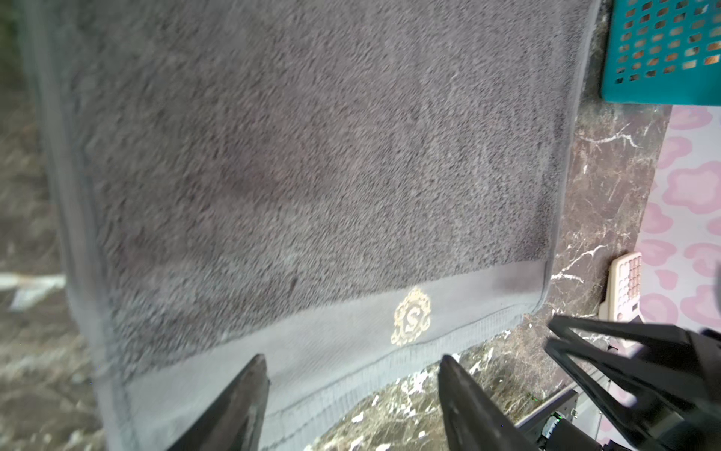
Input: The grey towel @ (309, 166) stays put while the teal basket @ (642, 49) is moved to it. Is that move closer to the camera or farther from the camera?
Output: closer
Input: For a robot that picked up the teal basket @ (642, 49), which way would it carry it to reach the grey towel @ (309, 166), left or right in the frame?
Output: left
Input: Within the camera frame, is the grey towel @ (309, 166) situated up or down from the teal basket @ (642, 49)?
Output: down
